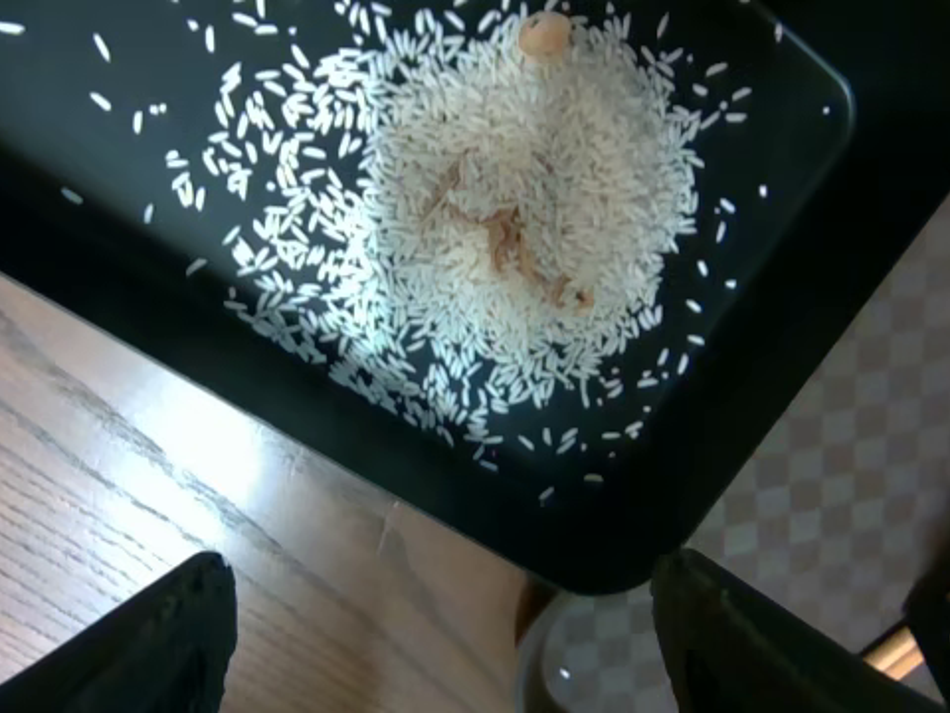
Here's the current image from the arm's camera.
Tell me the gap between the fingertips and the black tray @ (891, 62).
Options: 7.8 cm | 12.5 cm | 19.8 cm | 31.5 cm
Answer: 19.8 cm
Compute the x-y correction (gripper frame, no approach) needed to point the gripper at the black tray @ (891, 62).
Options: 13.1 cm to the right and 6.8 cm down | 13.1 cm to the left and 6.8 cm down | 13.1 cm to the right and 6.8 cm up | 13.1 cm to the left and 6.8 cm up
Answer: 13.1 cm to the right and 6.8 cm up
